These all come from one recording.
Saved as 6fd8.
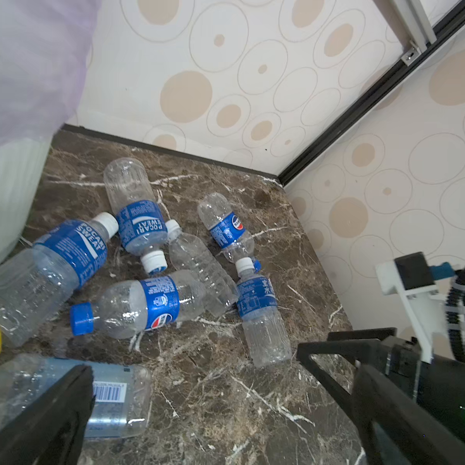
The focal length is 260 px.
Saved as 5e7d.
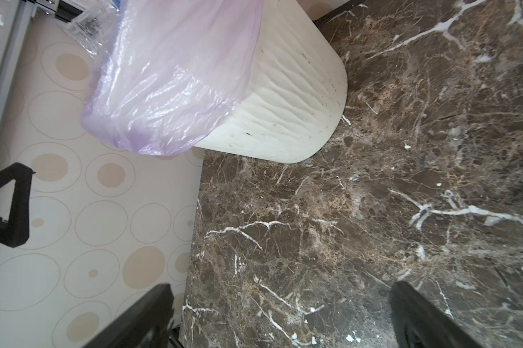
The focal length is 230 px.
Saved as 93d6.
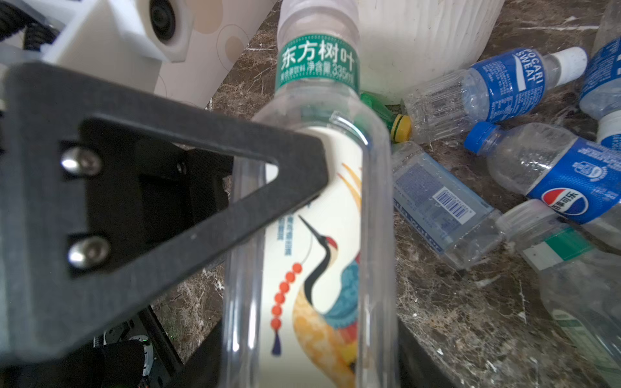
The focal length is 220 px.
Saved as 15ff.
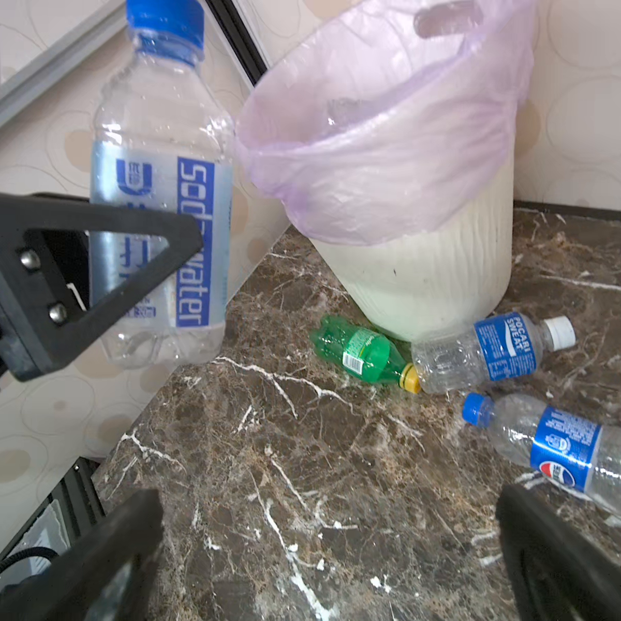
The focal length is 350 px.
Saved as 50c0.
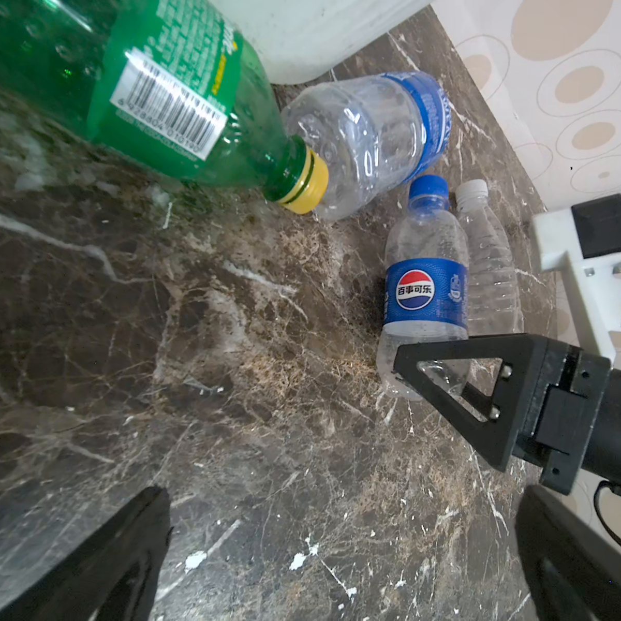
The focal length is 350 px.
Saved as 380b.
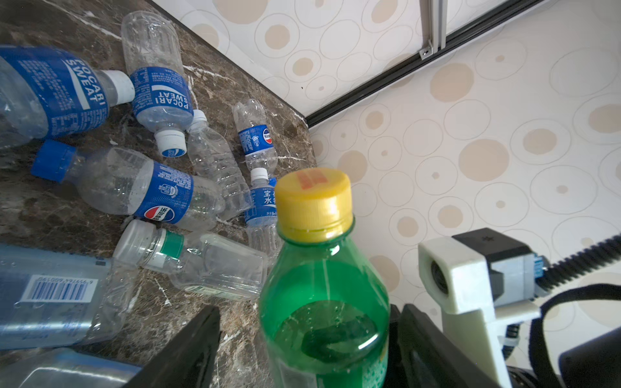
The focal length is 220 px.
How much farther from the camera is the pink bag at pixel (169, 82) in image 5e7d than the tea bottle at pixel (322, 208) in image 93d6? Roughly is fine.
114 mm
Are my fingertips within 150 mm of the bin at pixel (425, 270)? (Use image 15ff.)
no
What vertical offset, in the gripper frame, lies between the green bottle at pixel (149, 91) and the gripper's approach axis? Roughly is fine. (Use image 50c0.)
up 96 mm
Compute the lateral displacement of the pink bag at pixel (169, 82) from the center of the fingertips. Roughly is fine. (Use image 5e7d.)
left 89 mm
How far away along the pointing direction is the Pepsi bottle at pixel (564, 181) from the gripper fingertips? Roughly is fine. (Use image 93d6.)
96 mm
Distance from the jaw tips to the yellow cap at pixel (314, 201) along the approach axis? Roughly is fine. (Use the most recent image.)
5 mm
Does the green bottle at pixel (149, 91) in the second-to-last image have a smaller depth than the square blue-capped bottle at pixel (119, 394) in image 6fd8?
yes
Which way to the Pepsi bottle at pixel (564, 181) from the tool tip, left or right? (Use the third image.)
right
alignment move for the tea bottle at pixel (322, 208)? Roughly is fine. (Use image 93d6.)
right 5 mm, then up 53 mm
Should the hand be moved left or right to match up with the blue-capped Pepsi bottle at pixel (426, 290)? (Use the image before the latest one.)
right
